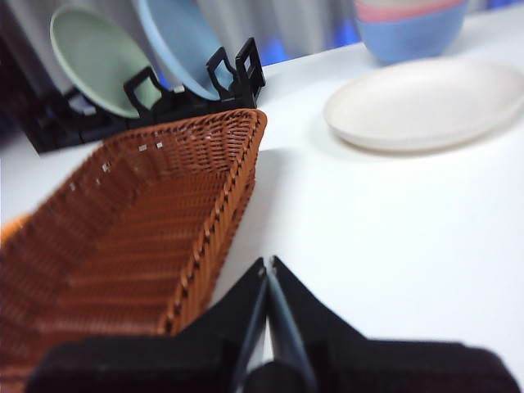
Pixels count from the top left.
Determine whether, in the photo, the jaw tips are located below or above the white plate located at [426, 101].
In the photo, the jaw tips are below the white plate located at [426, 101].
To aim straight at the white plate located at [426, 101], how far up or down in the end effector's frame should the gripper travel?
1.7 cm up in the tool frame.
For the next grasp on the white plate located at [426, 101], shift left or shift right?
Right, as far as I can tell.
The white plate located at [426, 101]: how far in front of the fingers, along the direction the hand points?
The white plate located at [426, 101]: 34.0 cm.
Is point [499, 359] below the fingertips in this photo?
Yes.
